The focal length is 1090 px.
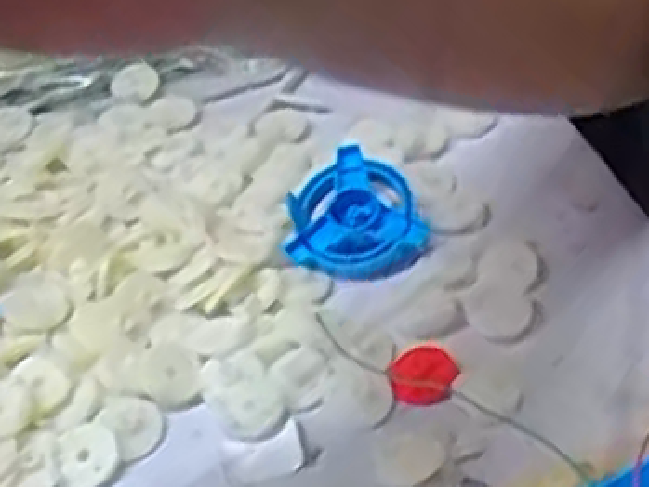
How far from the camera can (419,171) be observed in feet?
1.499

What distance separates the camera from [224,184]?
1.552 ft

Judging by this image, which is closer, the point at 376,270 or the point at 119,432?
the point at 119,432

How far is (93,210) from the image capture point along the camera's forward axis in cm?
47.2

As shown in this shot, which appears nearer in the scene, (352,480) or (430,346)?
(352,480)

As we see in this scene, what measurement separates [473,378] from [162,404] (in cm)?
10.9

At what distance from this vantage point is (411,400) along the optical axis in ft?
1.216

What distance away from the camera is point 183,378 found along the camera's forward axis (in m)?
0.392

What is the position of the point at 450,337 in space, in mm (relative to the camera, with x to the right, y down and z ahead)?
(46, 34, 392)

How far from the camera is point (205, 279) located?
16.87 inches

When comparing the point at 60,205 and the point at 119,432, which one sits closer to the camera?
the point at 119,432

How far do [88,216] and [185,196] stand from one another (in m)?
0.044

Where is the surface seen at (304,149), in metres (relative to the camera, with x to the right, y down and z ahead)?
(-0.009, -0.042, 0.482)

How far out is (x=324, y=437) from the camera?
36.7cm

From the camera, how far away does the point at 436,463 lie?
1.134 ft

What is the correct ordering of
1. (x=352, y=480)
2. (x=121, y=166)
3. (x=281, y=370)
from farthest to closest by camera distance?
1. (x=121, y=166)
2. (x=281, y=370)
3. (x=352, y=480)

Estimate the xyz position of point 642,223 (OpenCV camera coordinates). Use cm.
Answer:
(12.4, -0.7, 41.8)

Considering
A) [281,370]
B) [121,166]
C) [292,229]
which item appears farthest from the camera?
[121,166]

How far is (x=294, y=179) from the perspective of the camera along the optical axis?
47.2cm

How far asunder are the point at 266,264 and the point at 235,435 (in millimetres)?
78

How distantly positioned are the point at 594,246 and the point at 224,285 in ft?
0.469

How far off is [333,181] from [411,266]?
48 millimetres

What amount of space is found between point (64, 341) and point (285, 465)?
0.333 ft
